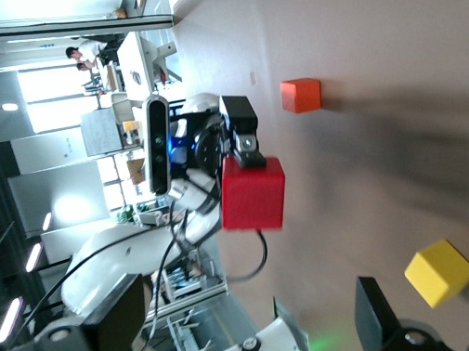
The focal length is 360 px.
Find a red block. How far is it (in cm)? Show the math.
Position in the image: (253, 192)
Opposite edges: (222, 193), (283, 193)
Apparent size = 283 - 222 = 61 px
True size: about 5.9 cm
Distance from the camera = focal length * true size / apparent size = 360 * 5.9 / 61 = 34.8 cm
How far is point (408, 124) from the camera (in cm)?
44.3
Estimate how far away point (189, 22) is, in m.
1.154
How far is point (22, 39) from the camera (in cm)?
114.5
